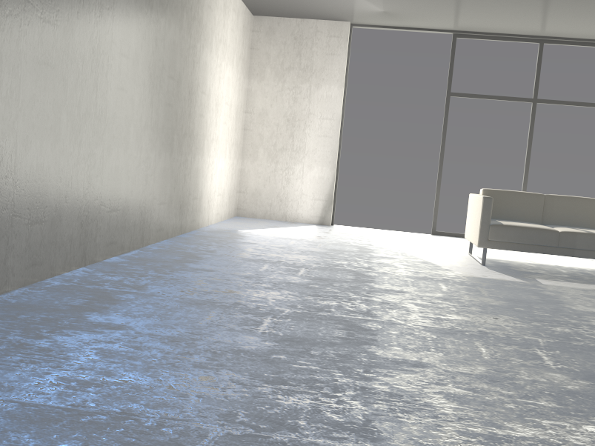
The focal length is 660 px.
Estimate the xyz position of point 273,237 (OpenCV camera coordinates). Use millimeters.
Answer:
(-229, 139, 6342)

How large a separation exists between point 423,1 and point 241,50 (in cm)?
216

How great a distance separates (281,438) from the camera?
172cm

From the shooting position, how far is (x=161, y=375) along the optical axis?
2.12m

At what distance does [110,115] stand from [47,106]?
799 millimetres

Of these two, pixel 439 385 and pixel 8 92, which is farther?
pixel 8 92

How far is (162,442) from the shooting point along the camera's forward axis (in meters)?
1.64

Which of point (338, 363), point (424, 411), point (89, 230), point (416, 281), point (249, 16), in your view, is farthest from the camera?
point (249, 16)

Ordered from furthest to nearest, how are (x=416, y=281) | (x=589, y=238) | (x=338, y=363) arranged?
(x=589, y=238), (x=416, y=281), (x=338, y=363)

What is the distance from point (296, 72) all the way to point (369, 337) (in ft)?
18.8

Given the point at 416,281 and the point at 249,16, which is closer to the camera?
the point at 416,281

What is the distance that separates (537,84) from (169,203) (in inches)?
193

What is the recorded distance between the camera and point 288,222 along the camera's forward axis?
8.09 meters

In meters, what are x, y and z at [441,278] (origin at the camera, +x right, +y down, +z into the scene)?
(1.02, 0.40, 4.71)

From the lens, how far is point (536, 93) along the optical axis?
26.0 ft

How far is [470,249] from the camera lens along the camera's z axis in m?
6.42

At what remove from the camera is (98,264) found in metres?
4.03

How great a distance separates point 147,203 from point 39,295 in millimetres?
1914

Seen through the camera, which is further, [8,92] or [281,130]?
[281,130]

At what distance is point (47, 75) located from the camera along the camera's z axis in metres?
3.22

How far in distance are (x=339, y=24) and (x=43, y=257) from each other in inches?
219

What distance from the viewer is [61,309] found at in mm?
2848

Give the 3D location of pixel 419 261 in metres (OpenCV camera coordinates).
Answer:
(1.03, 0.33, 5.53)
